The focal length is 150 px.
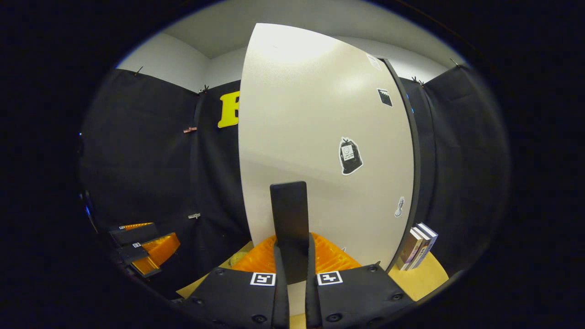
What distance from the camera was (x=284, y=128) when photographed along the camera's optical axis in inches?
5.53

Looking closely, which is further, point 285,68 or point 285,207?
point 285,68

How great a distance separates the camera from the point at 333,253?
0.09m

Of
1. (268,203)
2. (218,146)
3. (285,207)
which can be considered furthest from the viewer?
(218,146)

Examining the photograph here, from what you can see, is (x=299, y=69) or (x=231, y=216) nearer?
(x=299, y=69)

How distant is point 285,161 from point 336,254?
4.09 inches

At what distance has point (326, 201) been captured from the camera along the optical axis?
150 millimetres

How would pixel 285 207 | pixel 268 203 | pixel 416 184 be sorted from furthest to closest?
pixel 416 184
pixel 268 203
pixel 285 207

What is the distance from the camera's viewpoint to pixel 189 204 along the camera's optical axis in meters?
0.82

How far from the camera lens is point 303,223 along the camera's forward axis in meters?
0.11

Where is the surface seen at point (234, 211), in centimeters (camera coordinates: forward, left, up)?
(84.5, 37.4, -31.5)

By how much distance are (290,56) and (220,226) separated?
1.06 metres

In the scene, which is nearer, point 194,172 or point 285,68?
point 285,68

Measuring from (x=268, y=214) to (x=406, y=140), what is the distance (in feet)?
0.95

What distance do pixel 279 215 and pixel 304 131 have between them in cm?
9.4

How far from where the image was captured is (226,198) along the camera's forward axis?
0.84 meters

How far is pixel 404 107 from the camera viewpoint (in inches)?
8.92

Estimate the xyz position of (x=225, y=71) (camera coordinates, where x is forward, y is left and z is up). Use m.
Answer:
(0.849, 0.550, 0.876)

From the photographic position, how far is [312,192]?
5.70 inches

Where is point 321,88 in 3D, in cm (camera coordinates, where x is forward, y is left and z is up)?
(14.6, -3.2, 10.4)

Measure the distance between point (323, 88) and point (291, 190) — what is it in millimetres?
136

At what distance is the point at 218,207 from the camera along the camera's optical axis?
2.781 ft

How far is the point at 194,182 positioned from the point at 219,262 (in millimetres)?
753
